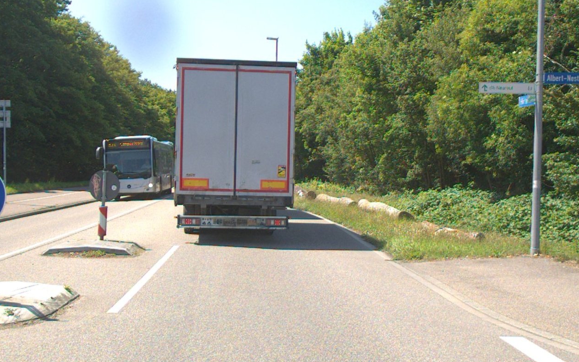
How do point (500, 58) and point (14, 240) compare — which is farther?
point (500, 58)

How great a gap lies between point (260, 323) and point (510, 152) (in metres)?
17.6

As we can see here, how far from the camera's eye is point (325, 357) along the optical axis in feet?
20.8

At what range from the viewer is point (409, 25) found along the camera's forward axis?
36821mm

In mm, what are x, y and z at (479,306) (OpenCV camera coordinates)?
(2280, 1438, 8942)

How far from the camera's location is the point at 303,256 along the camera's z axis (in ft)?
46.0

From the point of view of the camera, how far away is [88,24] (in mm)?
73232

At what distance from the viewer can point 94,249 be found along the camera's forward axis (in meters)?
13.3

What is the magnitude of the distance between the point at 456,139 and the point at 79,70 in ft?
125

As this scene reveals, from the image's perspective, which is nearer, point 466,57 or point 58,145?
point 466,57

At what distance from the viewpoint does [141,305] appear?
28.0ft

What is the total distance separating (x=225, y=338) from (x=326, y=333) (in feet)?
3.76

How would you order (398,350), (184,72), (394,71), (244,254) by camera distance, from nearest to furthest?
(398,350), (244,254), (184,72), (394,71)

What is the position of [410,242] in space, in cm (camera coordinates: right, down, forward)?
(229, 111, 1413)

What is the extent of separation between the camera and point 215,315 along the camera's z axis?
26.6 feet

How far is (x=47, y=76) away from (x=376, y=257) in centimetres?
4833

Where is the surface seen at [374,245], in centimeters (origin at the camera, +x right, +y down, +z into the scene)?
(188, 135, 1641)

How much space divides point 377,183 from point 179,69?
29807 millimetres

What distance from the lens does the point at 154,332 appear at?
710cm

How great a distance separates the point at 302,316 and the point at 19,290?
10.7 ft

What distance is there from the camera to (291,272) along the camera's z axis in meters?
11.7

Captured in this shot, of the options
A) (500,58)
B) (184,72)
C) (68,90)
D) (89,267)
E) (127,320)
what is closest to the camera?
(127,320)

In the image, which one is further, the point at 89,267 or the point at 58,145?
the point at 58,145
